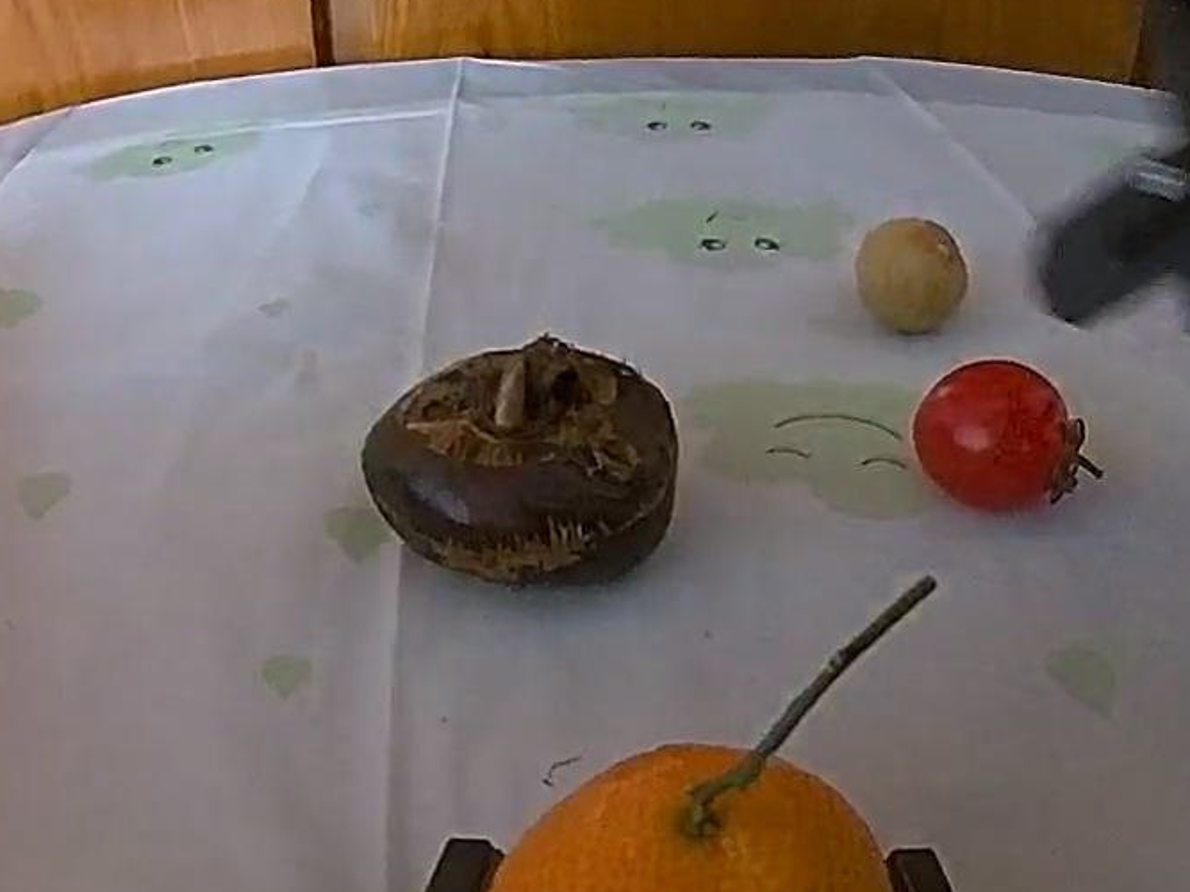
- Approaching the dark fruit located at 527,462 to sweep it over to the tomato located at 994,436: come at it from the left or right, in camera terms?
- left
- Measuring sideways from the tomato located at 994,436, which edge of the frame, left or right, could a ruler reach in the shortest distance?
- right
